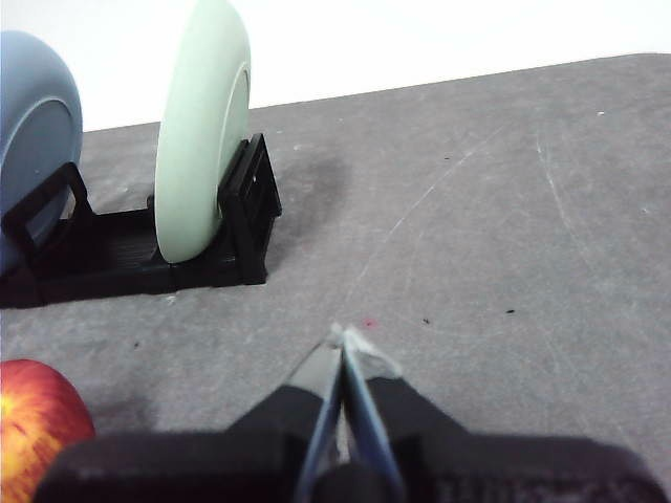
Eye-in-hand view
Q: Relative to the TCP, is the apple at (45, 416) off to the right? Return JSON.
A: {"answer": false}
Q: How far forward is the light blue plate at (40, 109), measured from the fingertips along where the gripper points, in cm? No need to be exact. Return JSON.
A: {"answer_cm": 25}
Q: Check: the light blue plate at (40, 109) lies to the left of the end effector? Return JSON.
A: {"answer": true}
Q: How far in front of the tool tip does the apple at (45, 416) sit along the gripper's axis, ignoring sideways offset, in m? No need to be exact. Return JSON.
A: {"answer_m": 0.05}
